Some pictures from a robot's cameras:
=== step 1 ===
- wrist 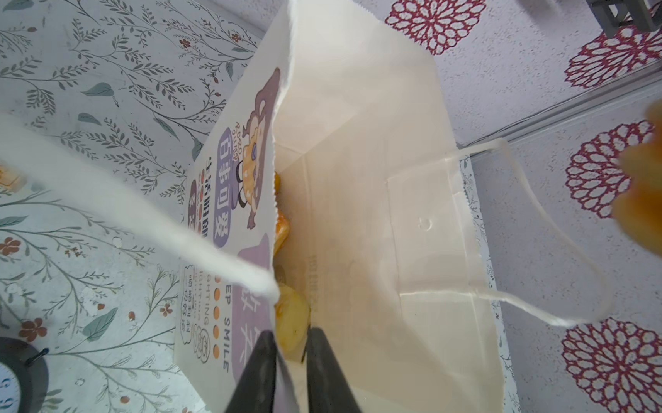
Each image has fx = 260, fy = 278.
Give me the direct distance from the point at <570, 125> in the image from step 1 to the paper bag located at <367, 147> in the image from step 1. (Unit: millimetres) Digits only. 777
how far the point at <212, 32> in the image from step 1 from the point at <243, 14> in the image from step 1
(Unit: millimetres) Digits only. 93
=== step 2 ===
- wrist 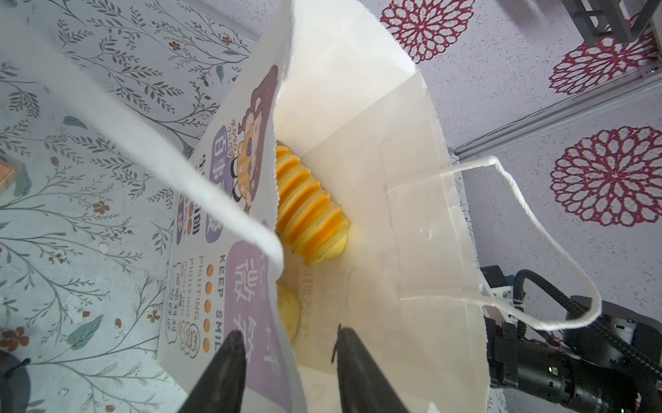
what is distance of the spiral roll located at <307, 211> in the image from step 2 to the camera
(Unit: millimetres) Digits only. 230
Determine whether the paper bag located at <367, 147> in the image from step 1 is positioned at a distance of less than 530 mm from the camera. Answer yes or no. Yes
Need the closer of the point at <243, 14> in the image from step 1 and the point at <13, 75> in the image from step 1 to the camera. point at <13, 75> in the image from step 1
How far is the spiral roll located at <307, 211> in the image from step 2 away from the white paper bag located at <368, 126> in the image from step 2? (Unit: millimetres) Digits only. 87
